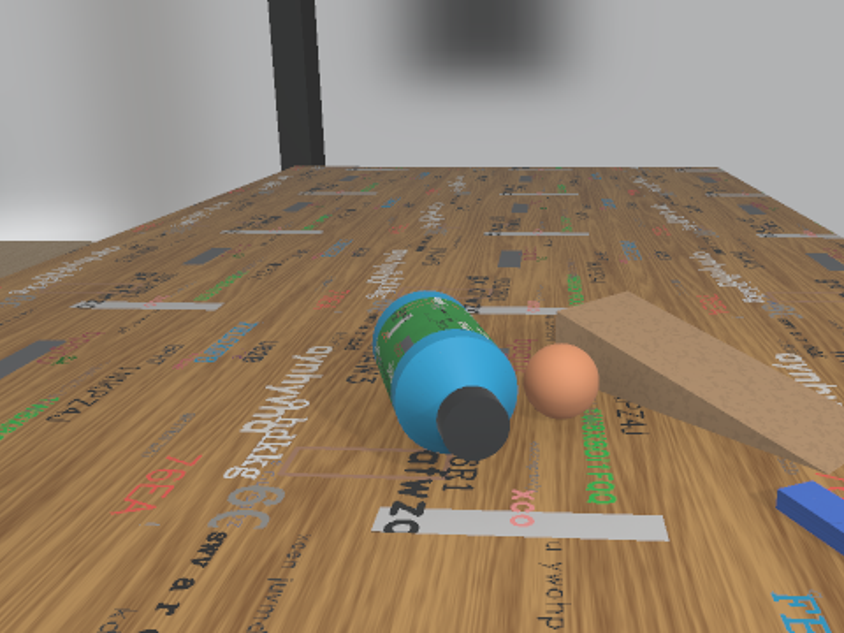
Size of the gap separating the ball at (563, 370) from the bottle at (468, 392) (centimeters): 1.3
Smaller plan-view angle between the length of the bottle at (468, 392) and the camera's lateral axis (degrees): 80
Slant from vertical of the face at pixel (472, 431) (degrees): 0
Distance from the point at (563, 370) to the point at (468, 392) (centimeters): 7.6
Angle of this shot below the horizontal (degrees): 17
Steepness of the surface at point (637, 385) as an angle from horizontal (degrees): 90
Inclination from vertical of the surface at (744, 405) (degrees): 77
